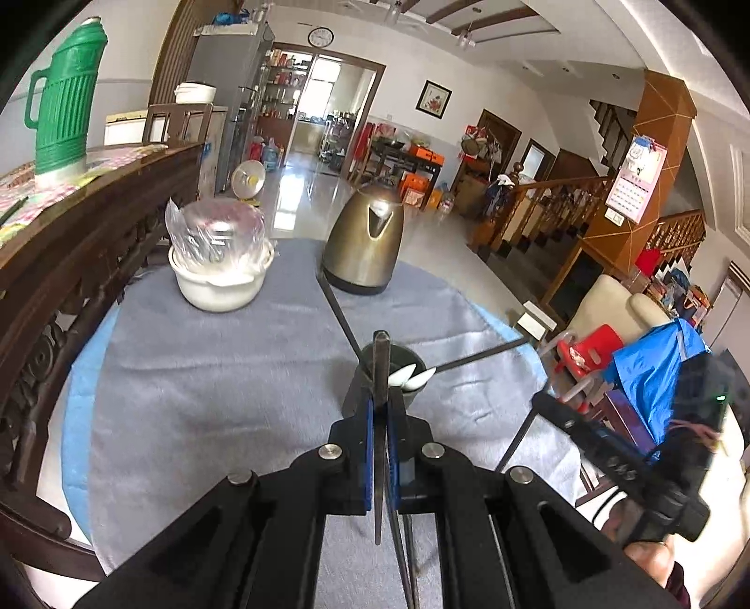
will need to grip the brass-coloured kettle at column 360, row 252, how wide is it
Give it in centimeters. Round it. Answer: My estimate is 14 centimeters.
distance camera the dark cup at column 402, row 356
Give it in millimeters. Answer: The dark cup at column 402, row 356 sits about 339 millimeters away.
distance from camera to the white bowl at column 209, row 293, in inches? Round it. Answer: Close to 15 inches.
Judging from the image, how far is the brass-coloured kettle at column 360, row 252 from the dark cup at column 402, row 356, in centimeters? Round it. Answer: Looks like 26 centimeters.
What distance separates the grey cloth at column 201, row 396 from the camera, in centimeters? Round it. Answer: Roughly 30 centimeters.
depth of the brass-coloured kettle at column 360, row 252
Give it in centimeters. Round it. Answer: Around 53 centimeters.
